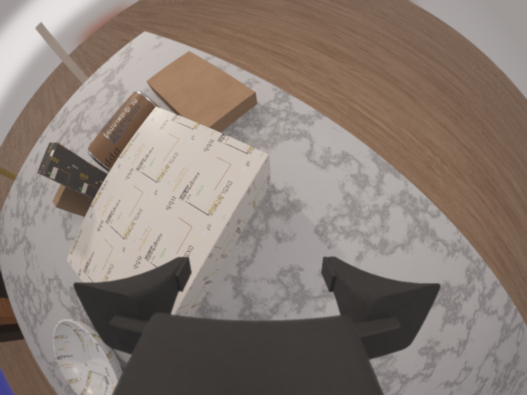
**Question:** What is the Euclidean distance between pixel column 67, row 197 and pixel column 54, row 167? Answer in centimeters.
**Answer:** 8

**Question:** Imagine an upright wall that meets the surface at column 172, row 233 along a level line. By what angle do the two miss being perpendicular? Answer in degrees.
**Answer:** 0

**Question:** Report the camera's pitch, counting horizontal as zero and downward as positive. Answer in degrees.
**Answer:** 73

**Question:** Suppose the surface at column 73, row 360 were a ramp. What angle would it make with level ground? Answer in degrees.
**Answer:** 48

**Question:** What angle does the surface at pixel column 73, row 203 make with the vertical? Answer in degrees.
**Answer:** 0

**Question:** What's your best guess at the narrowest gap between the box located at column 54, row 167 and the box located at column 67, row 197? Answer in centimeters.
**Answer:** 1

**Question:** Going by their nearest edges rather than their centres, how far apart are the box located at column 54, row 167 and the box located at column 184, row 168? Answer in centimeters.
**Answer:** 4

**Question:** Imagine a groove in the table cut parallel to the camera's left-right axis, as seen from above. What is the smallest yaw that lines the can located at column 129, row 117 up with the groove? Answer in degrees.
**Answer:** 56

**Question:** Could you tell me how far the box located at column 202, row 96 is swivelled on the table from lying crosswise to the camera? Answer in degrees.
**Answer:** 46

